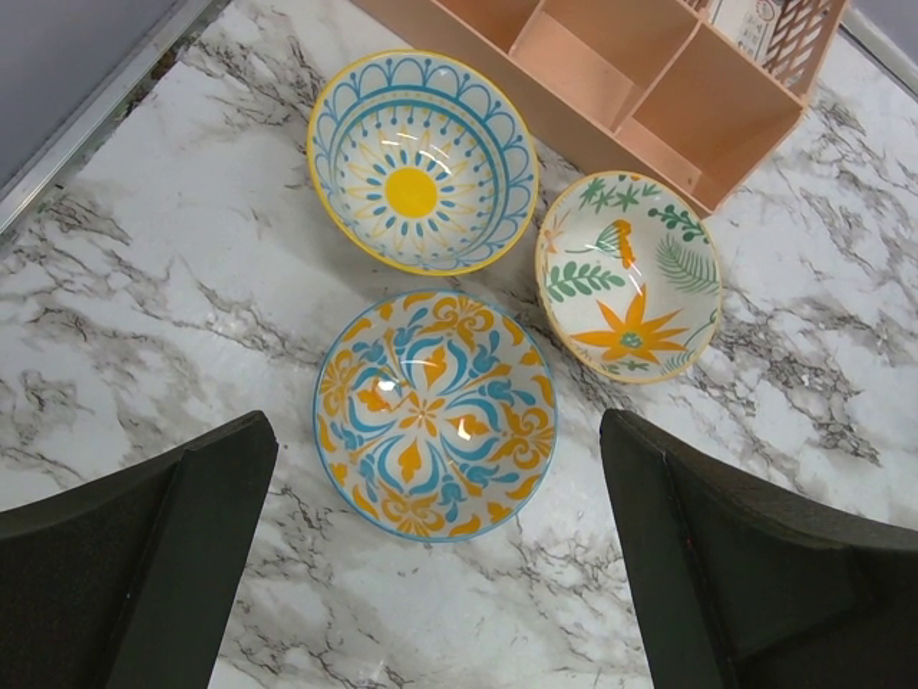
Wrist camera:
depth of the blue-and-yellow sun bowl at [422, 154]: 331 mm
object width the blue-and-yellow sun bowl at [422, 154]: 120 mm
